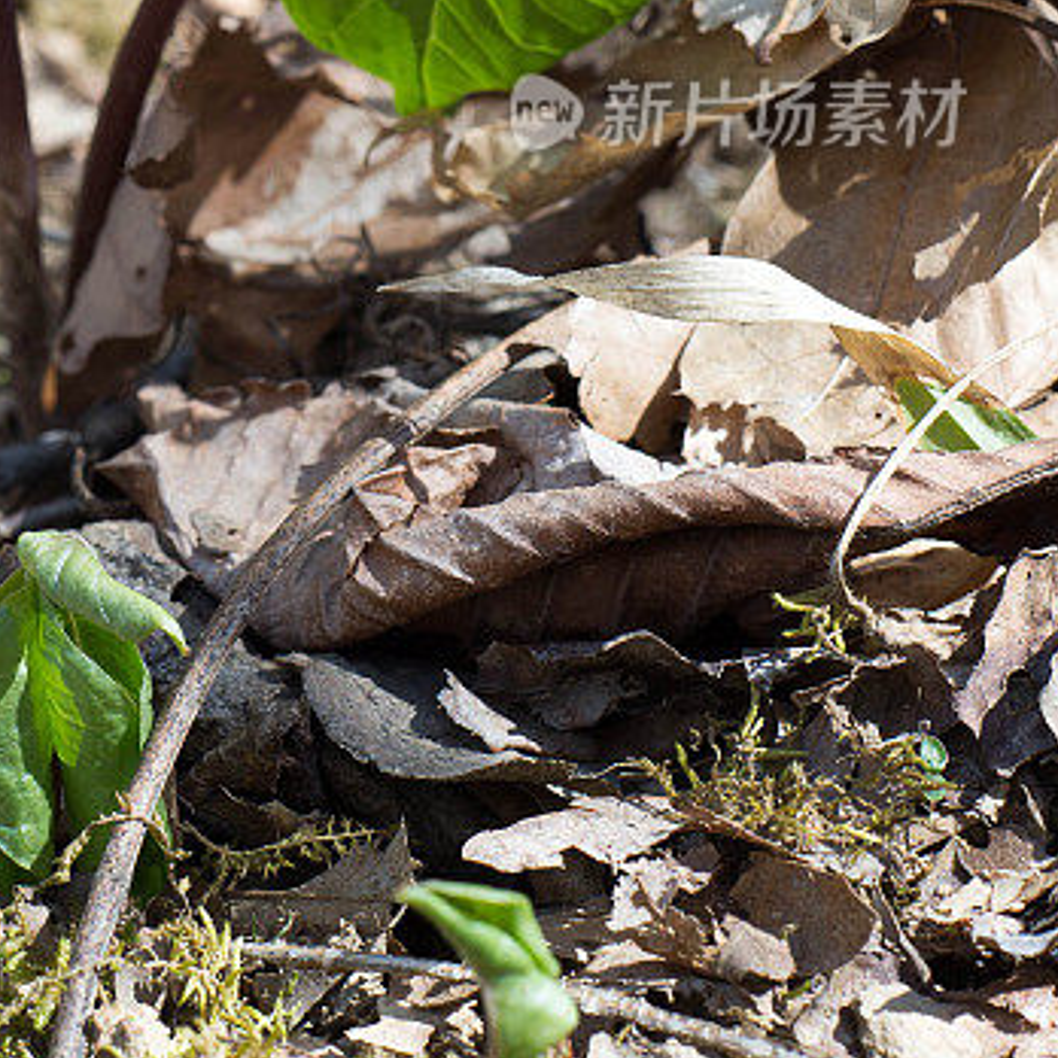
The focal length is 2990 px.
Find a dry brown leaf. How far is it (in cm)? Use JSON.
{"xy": [253, 208], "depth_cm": 43.4}
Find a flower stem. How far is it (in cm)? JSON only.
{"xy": [1, 80], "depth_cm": 41.2}
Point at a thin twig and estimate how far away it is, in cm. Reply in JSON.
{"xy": [138, 816], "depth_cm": 32.8}
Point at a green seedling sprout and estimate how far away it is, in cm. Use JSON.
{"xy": [47, 709], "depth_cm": 33.6}
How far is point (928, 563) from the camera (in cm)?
35.2
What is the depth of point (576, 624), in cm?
35.6
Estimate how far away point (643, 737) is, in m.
0.352
